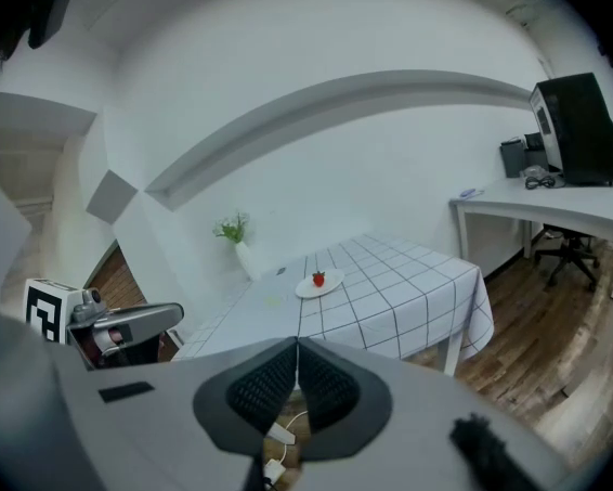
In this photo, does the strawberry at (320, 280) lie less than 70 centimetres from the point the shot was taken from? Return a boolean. True
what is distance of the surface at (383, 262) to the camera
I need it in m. Approx. 0.441 metres
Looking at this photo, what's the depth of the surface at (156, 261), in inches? Approx. 27.0 inches
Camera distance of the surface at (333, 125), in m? Approx. 0.711 metres
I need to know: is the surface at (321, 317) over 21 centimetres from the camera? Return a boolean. True
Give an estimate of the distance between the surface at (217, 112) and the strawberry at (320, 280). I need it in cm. Approx. 83.0 centimetres
